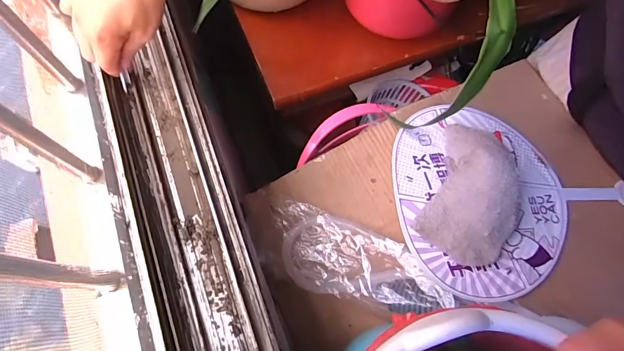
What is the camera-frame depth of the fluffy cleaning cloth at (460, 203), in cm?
44.5
